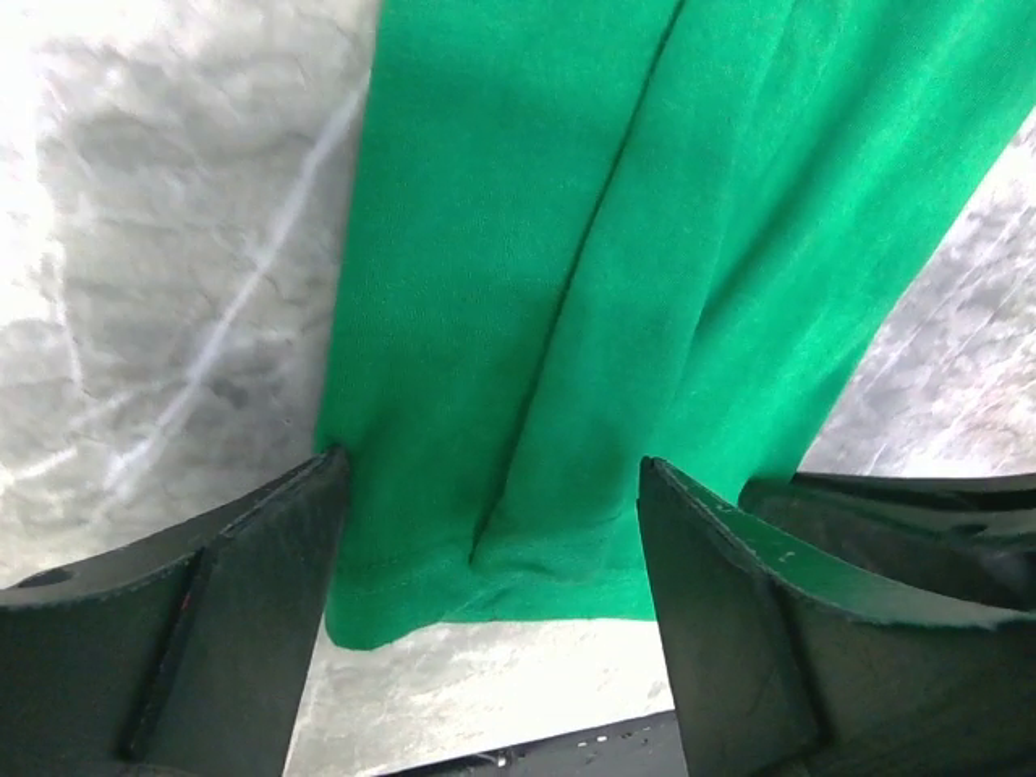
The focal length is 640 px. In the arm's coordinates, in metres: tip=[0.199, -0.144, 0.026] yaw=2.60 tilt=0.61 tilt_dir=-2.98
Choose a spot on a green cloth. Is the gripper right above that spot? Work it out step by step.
Green cloth: pixel (641, 219)
Going straight down, the gripper lands at: (467, 440)
Gap right in the picture ≈ 0.043 m
Gap up in the picture ≈ 0.053 m
Picture right, in the arm's axes = (cos(yaw), sin(yaw)) = (cos(2.60), sin(2.60)) = (-0.857, 0.516)
Picture up, in the arm's axes = (-sin(yaw), cos(yaw)) = (-0.516, -0.857)
Move = gap right × picture right + gap up × picture up = 0.043 × (-0.857, 0.516) + 0.053 × (-0.516, -0.857) = (-0.064, -0.023) m
Goal = tip + move = (0.199, -0.144) + (-0.064, -0.023) = (0.135, -0.167) m
Length of the move = √((-0.064)² + (-0.023)²) = 0.068 m
Lined up (within 0.02 m)? 0.068 ≥ 0.02, so no
